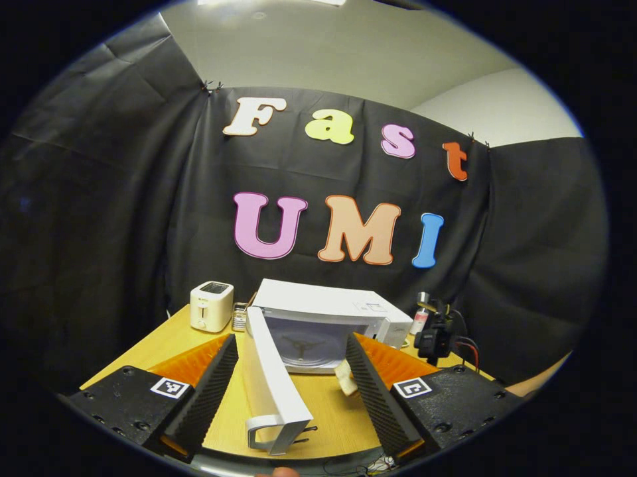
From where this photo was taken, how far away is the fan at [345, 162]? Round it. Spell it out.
No fan visible
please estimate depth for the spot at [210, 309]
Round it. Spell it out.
Fifty-eight centimetres
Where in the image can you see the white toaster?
[212, 305]
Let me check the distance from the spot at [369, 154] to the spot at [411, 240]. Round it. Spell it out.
Forty-nine centimetres
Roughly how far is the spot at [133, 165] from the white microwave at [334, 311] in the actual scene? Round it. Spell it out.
Eighty-one centimetres
